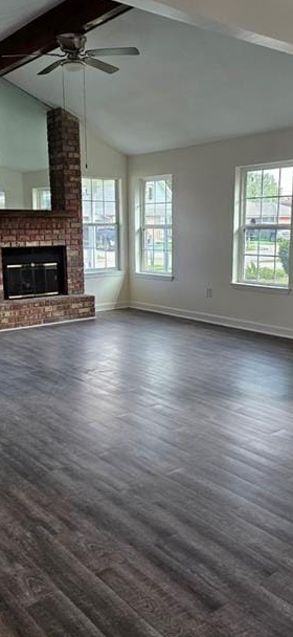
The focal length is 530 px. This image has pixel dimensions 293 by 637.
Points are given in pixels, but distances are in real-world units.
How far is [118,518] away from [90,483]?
376 millimetres

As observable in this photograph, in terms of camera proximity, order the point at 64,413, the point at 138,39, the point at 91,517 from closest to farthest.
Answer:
the point at 91,517 < the point at 64,413 < the point at 138,39

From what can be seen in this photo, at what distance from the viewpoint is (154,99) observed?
6.46m

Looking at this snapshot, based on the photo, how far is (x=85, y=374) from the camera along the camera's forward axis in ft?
16.0

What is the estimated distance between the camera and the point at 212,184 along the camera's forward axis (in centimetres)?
710

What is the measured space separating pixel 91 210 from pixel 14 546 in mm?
6651

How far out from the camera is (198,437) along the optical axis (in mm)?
3433

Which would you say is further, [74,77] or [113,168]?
[113,168]

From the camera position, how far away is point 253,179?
6.68 m

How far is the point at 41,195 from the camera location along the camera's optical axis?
310 inches

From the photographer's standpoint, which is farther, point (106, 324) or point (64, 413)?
point (106, 324)

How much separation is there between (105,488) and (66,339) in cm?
372

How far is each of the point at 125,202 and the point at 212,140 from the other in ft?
6.91

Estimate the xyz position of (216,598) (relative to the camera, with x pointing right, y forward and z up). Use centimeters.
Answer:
(26, 196, -104)

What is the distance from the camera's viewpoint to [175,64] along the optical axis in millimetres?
5534

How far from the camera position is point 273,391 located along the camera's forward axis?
14.3 feet

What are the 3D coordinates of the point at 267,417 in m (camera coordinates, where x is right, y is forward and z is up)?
(0.87, 3.77, -0.71)

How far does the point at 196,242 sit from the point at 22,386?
3.82 metres

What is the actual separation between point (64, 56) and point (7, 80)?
273 cm

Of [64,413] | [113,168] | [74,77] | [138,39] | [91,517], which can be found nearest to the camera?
[91,517]

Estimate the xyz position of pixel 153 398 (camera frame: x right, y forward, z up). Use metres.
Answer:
(0.05, 4.21, -0.64)

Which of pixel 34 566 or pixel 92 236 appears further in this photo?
pixel 92 236

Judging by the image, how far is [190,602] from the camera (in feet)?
6.36
